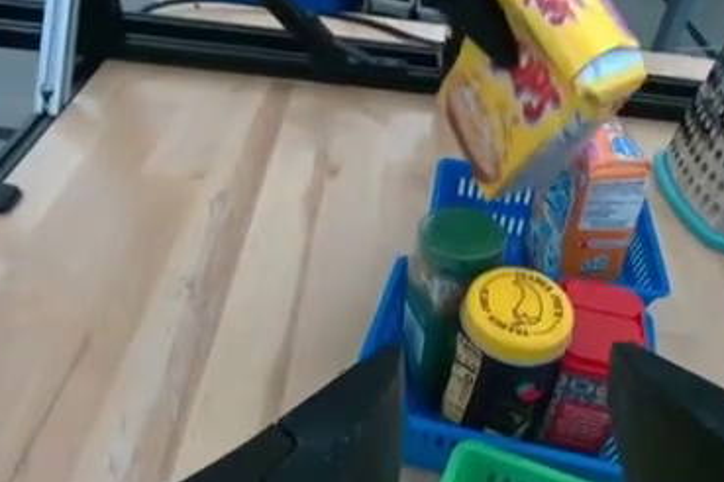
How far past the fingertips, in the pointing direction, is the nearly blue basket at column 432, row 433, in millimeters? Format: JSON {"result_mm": 161}
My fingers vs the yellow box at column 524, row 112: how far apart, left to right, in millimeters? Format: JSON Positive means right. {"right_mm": 28}
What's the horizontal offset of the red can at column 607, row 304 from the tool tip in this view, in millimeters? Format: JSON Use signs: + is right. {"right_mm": 74}
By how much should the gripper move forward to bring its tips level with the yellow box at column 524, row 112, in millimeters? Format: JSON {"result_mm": 213}
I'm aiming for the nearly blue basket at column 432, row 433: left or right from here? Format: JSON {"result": "left"}
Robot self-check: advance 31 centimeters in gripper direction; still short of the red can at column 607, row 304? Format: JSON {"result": false}
